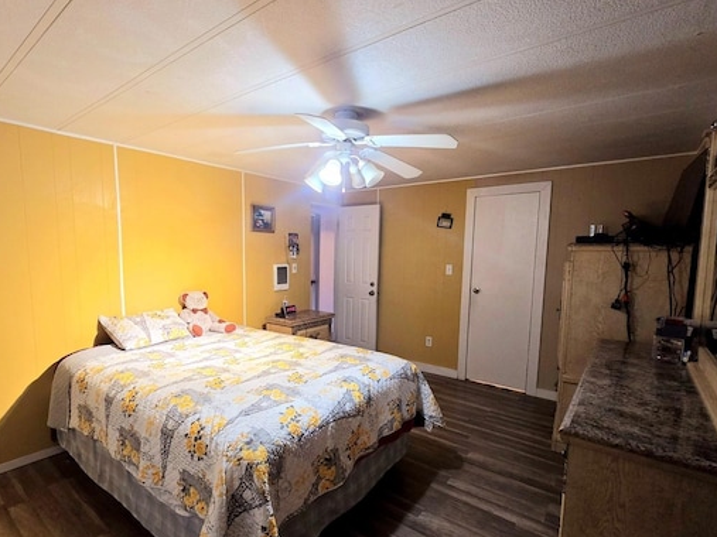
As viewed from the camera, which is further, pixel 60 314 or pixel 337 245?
pixel 337 245

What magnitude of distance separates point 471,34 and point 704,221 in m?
1.76

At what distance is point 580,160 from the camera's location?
3487mm

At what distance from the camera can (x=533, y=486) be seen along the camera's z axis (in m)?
2.32

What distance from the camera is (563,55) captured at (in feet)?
5.42

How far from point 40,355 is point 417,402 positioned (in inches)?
105

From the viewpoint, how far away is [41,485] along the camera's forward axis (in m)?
2.01

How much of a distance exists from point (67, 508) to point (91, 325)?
1.27 metres

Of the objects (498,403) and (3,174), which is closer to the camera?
(3,174)

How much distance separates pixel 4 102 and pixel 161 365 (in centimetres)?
174

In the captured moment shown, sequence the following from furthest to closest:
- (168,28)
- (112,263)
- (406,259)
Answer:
(406,259) → (112,263) → (168,28)

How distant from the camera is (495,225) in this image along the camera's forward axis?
407 centimetres

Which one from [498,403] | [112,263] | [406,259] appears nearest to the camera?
[112,263]

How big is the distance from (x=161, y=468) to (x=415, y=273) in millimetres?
3558

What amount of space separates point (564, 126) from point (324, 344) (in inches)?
86.5

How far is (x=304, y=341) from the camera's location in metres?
2.87

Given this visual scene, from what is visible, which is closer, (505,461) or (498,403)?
(505,461)

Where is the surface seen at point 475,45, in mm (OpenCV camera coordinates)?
(448, -867, 1556)

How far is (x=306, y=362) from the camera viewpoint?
2.31m

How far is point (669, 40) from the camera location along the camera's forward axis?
1.57 metres

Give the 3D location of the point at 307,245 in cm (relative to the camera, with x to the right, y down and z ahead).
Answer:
(-67, -27, 459)

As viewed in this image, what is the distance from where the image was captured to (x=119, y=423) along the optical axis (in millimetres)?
1697

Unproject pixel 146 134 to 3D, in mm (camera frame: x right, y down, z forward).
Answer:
(-1563, -967, 2591)
